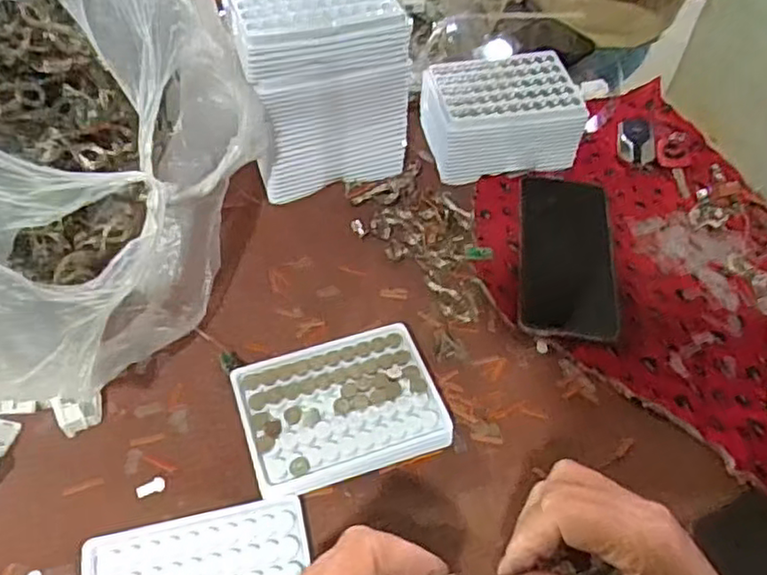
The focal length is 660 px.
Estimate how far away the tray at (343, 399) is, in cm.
45.6
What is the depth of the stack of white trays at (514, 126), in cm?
61.6
